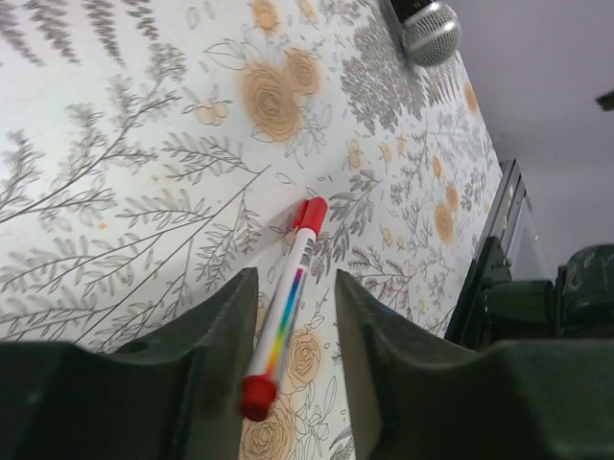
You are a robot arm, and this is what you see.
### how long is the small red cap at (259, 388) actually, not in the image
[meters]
0.012

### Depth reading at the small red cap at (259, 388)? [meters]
0.100

